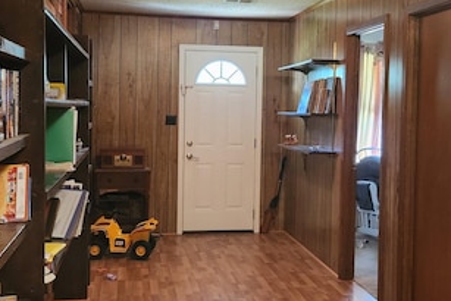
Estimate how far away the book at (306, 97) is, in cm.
556.8
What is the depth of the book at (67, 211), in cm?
296.4
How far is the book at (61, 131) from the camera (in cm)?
294.7
